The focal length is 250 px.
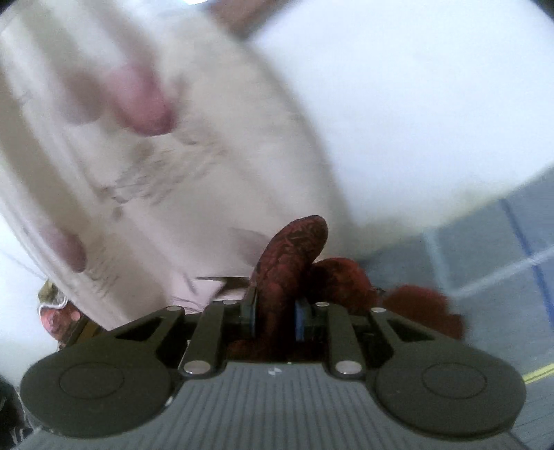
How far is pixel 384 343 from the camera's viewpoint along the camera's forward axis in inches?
2.63

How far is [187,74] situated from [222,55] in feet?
0.174

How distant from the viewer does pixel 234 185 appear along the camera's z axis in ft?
1.197

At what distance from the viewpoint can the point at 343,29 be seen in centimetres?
18.9

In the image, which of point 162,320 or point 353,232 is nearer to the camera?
point 162,320

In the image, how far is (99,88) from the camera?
0.910ft

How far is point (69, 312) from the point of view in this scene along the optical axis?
1.040 m

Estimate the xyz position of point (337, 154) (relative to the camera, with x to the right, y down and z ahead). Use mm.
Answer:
(79, -91, 290)

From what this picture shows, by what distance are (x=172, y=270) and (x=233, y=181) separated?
1.176 feet

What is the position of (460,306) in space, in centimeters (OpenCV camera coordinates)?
(17.9, 7.1, 18.7)

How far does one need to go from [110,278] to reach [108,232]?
0.113 meters

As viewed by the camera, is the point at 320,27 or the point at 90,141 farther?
the point at 90,141

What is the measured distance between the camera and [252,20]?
0.674ft

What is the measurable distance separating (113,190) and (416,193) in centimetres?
42.3

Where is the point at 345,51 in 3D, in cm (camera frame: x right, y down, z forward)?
(7.5, -18.1, 20.6)

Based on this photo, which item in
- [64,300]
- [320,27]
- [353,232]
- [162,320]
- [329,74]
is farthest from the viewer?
[64,300]

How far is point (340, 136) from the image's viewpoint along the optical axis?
0.898 ft

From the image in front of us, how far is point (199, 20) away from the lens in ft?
0.685

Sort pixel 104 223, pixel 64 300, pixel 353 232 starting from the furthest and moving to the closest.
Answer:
pixel 64 300
pixel 104 223
pixel 353 232

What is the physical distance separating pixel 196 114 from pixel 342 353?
0.319 m

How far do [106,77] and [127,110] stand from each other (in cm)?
7.2

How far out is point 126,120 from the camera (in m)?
0.307

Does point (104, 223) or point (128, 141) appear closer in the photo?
point (128, 141)
